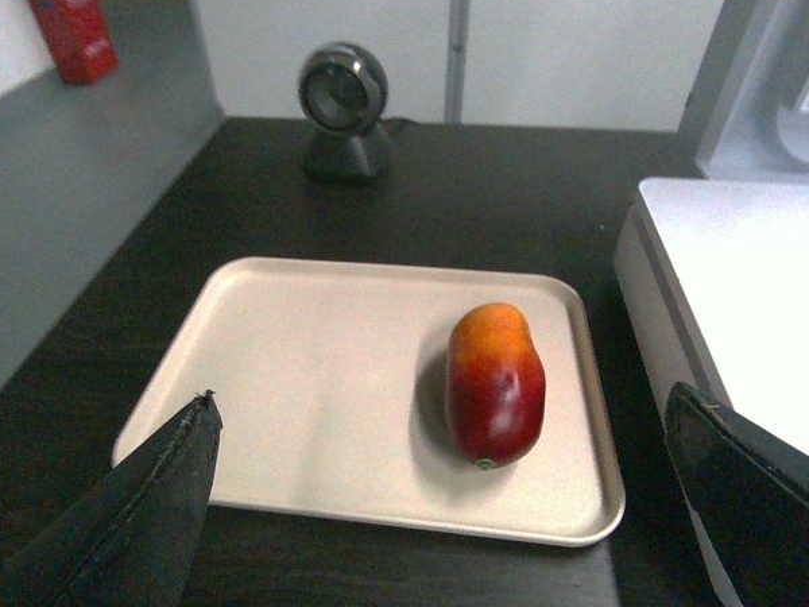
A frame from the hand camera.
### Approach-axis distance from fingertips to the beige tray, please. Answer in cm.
23.6

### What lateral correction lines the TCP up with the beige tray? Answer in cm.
6.4 left

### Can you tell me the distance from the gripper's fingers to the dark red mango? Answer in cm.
21.4

